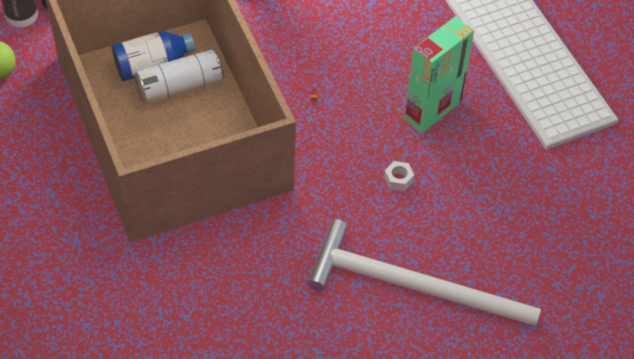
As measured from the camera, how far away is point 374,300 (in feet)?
6.350

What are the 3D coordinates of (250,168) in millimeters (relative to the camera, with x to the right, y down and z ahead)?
(-97, -16, 1950)

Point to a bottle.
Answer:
[149, 51]

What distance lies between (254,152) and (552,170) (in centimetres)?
47.9

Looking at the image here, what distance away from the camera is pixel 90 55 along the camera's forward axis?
2179 millimetres

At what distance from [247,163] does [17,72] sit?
0.463 meters

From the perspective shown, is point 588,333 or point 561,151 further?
point 561,151

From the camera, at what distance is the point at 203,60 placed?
211.0cm

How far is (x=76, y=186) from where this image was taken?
80.10 inches

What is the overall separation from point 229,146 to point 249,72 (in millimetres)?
197

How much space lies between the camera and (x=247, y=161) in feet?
6.344

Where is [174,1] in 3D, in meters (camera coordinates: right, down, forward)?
(-0.229, -0.287, 2.167)

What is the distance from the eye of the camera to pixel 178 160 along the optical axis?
186.5 cm

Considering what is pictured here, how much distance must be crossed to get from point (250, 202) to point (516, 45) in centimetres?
52.4

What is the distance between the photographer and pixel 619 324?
1.923 metres

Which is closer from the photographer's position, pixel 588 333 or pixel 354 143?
pixel 588 333

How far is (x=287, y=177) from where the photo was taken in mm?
2007

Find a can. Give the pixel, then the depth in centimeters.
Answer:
(179, 76), 209.8 centimeters

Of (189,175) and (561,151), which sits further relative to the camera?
(561,151)
